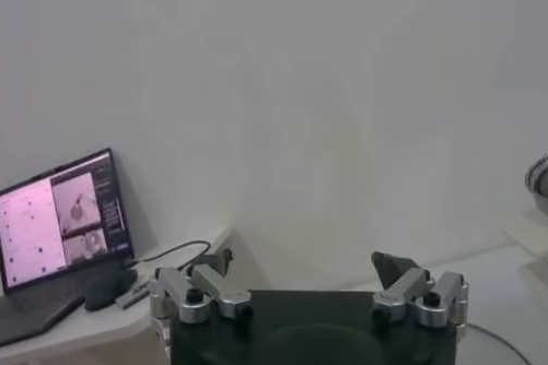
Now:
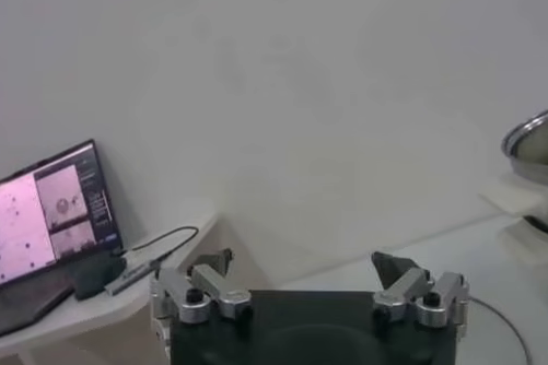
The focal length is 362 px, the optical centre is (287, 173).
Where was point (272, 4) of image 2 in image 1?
[294, 23]
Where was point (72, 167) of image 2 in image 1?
[88, 175]
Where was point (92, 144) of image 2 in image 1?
[109, 153]
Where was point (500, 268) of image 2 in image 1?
[517, 301]
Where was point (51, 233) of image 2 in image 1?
[64, 239]
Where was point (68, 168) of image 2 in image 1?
[84, 176]
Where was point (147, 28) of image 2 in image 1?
[169, 42]
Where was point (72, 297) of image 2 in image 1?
[83, 308]
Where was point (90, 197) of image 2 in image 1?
[104, 205]
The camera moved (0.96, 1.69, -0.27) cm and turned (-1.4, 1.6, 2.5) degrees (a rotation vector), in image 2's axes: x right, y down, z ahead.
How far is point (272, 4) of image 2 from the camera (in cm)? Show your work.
Same point in image 1: (294, 23)
Lens distortion: small
With the camera's turn undone = (294, 23) rotated by (1.4, -1.6, -2.5) degrees = (277, 13)
Disparity in y = 13 - 4 = 9 px, too small to triangulate
Depth by eye ≈ 69.6 cm
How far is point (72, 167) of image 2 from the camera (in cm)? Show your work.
Same point in image 1: (88, 175)
Lens distortion: small
With the camera's turn undone = (88, 175) rotated by (1.4, -1.6, -2.5) degrees = (75, 175)
Disparity in y = 175 - 167 = 8 px, too small to triangulate
Depth by eye ≈ 82.6 cm
